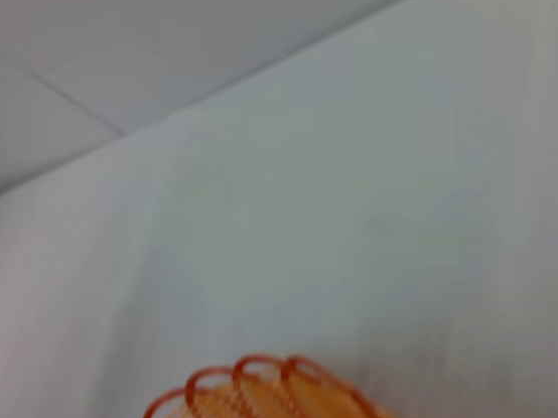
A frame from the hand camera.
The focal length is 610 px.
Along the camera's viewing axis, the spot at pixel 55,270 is 0.596 m out.
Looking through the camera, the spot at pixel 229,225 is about 0.431 m away.
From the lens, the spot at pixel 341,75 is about 0.416 m away.
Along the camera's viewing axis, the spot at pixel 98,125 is 0.616 m out.
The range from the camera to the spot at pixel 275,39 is 0.463 m.
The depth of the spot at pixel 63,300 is 0.556 m.
